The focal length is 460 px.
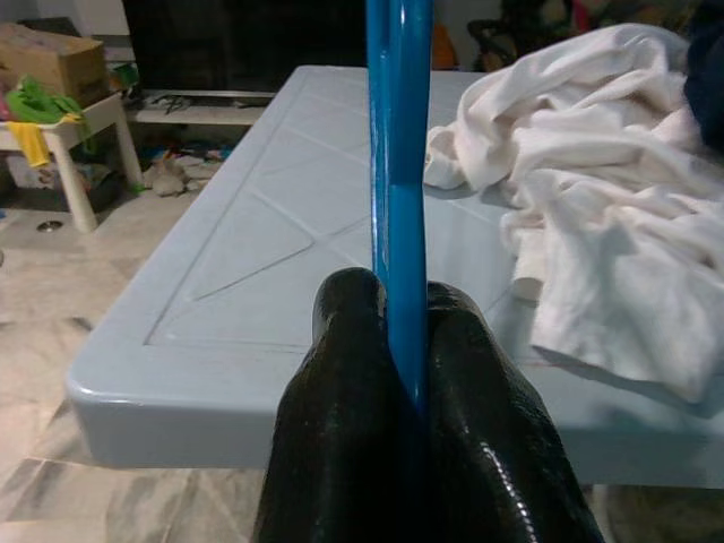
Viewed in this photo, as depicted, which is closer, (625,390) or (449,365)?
(449,365)

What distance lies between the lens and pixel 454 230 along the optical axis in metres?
0.31

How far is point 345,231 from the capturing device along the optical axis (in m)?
0.30

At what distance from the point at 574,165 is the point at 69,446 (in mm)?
1134

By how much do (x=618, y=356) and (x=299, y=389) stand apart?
0.594 ft

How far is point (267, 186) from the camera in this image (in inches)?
14.08

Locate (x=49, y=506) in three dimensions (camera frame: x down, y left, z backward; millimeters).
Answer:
(453, 612, -888)

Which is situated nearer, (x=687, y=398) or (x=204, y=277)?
(x=687, y=398)

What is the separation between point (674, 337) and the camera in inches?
7.88

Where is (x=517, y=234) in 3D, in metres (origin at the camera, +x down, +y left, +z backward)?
(-0.022, -0.091, -0.270)

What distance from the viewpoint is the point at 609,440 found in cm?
18.4

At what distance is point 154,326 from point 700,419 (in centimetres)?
24.1

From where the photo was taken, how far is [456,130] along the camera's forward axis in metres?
0.35

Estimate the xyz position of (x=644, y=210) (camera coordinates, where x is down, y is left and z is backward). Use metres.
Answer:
(-0.033, -0.147, -0.239)

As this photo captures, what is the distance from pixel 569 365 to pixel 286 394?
17.6cm

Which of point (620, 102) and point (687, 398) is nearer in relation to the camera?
point (687, 398)

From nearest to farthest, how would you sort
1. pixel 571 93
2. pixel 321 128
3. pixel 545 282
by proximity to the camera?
1. pixel 545 282
2. pixel 571 93
3. pixel 321 128

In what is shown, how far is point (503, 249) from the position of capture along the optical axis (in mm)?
293

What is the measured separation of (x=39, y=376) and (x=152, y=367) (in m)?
1.21

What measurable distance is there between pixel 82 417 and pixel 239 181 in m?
0.22

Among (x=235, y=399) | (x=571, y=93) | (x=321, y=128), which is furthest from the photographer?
(x=321, y=128)

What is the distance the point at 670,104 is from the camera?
0.26 meters

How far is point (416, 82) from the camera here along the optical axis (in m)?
0.07
